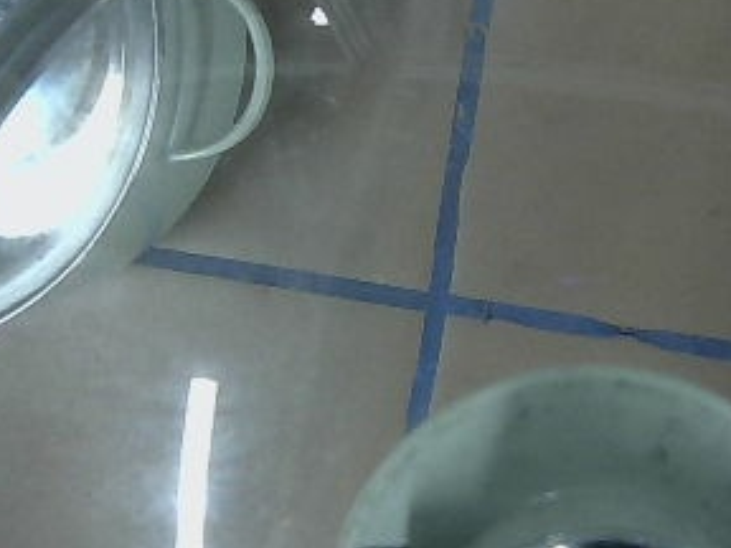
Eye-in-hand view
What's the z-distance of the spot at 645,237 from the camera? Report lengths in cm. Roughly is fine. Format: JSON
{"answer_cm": 55}
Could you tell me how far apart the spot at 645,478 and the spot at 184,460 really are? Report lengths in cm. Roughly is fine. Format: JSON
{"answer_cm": 46}
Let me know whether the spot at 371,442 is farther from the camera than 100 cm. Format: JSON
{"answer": false}
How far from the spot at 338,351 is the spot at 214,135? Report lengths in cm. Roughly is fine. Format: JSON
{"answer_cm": 15}
